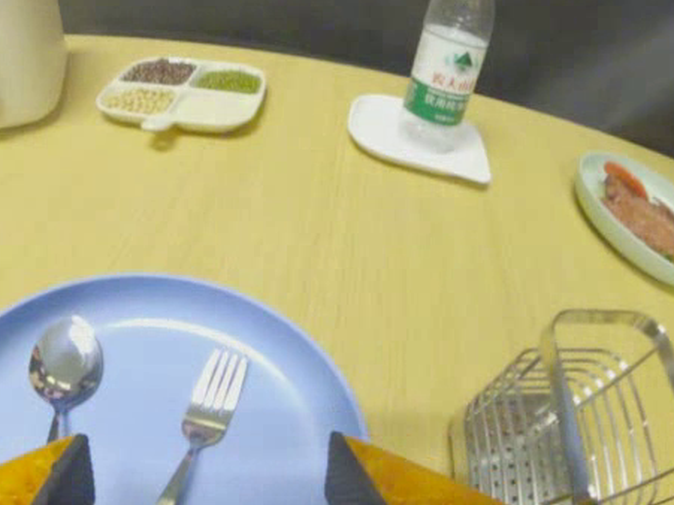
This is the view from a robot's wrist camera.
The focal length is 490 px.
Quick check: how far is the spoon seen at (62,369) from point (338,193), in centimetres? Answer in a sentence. The spoon seen at (62,369) and point (338,193) are 25.5 cm apart.
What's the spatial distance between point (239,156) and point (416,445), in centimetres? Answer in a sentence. The real-world distance between point (239,156) and point (416,445) is approximately 29.4 cm.
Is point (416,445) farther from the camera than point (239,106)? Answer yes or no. no
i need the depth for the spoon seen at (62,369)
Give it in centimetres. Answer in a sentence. Seen from the camera, the spoon seen at (62,369) lies at a depth of 21.4 cm.
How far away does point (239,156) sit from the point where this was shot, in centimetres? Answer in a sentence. The range from the camera to point (239,156) is 40.3 cm.
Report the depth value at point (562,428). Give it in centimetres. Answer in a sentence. The camera sees point (562,428) at a depth of 16.1 cm.
